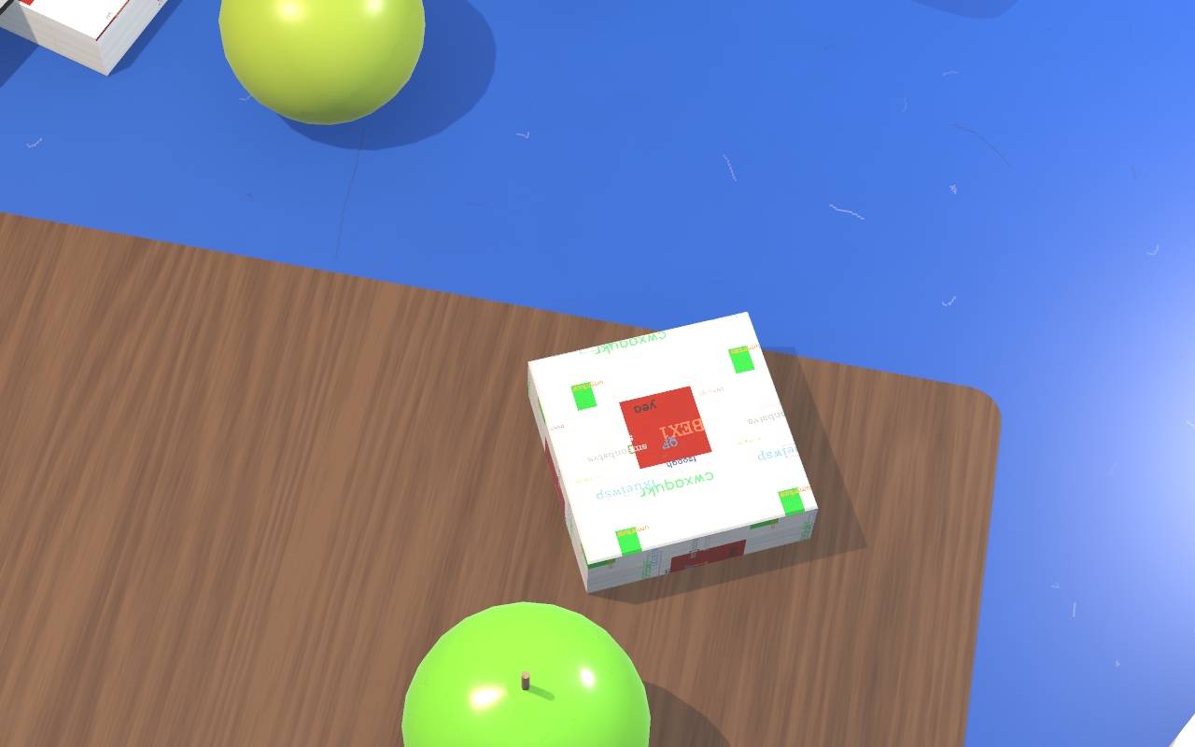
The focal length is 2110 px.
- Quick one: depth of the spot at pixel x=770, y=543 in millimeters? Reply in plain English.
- Looking through the camera, the spot at pixel x=770, y=543 is about 736 mm away.
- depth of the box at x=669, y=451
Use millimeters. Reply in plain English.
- Looking through the camera, the box at x=669, y=451 is about 728 mm away.
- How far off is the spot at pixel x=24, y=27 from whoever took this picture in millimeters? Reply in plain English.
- From the viewpoint of this photo, the spot at pixel x=24, y=27 is 833 mm away.
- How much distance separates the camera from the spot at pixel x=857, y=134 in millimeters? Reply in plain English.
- The range from the camera to the spot at pixel x=857, y=134 is 827 mm.
